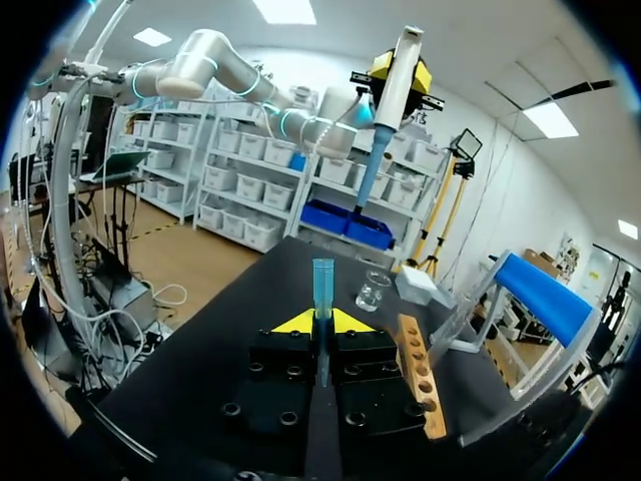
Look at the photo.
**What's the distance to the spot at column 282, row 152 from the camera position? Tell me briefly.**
The camera is 1.81 metres from the spot at column 282, row 152.

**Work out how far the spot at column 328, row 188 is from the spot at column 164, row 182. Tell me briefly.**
It comes to 2.28 metres.

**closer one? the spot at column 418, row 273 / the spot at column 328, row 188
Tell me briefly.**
Closer: the spot at column 418, row 273

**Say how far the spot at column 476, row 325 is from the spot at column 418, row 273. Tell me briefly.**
It's about 1.35 metres.

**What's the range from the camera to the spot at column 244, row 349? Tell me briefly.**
Roughly 0.27 metres from the viewpoint.

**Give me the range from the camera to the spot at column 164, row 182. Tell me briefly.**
The camera is 2.26 metres from the spot at column 164, row 182.

